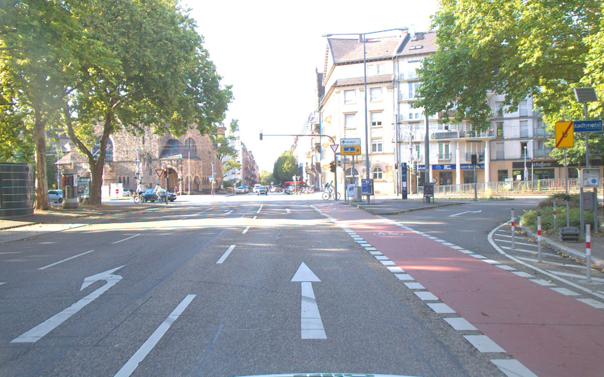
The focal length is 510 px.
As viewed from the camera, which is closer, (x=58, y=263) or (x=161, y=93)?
(x=58, y=263)

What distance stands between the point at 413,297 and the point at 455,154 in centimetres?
6646

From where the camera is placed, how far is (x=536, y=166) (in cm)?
6981

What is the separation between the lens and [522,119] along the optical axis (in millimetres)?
70750

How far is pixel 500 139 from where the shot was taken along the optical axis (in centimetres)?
7153

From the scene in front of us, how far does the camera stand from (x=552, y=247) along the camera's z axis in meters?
12.0

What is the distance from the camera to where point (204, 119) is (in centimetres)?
4250

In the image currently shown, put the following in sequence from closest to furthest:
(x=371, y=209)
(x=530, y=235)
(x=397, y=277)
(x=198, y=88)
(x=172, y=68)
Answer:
(x=397, y=277) → (x=530, y=235) → (x=371, y=209) → (x=172, y=68) → (x=198, y=88)

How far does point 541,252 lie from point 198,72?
113 feet

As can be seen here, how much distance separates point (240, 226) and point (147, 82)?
17.0 meters

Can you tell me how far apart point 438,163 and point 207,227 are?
6111cm

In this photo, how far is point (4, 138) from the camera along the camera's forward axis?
36.9m

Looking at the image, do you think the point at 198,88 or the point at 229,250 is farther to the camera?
the point at 198,88

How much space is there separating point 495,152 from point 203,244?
66223 mm

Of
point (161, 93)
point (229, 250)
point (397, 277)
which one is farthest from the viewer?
point (161, 93)

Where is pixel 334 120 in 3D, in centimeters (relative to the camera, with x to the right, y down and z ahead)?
(422, -941, 7687)

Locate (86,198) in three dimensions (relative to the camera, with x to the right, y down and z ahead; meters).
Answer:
(-20.81, 1.13, 47.91)

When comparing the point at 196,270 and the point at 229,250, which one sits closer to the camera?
the point at 196,270

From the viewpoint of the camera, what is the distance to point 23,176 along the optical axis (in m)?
27.1

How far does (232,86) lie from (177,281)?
37516 millimetres

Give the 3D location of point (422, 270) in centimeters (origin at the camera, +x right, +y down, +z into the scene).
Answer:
(206, 144, 905)

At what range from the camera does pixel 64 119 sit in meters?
44.2

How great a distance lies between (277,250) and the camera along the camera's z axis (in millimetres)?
11531
